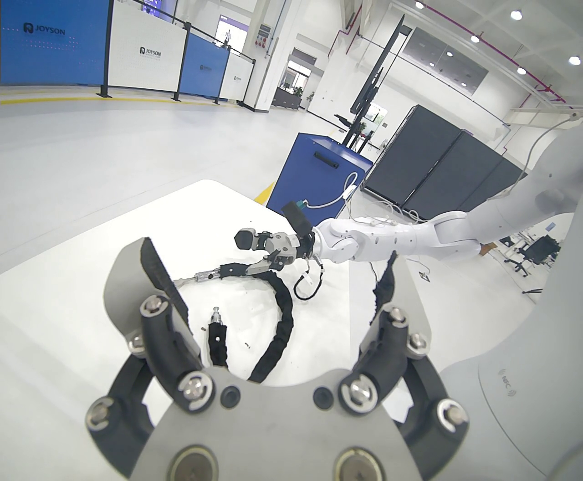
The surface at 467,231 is 29.1 cm above the table.
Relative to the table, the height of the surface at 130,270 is 28.1 cm.
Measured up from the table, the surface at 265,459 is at 29.7 cm.
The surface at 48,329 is 0.0 cm above the table.
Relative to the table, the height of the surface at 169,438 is 28.9 cm.
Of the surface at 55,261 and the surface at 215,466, the surface at 55,261 is lower.
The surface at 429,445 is 30.7 cm above the table.
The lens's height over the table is 36.1 cm.
